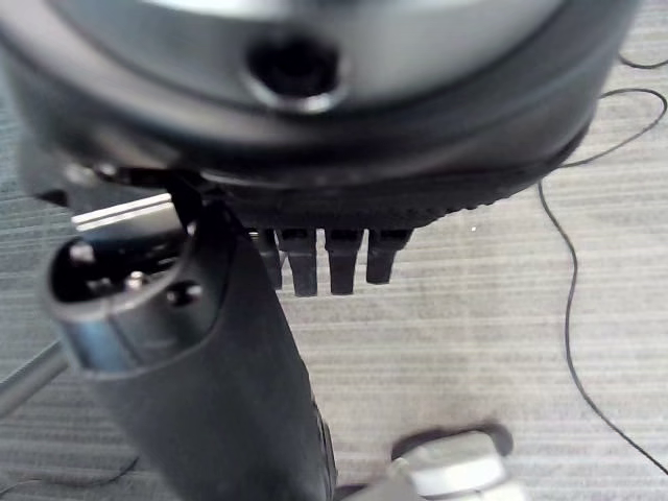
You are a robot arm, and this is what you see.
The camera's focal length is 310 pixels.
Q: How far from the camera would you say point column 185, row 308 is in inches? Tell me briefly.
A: About 1.9 inches.
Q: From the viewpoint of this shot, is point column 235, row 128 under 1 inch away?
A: No.
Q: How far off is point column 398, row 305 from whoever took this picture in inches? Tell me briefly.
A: That's 20.5 inches.
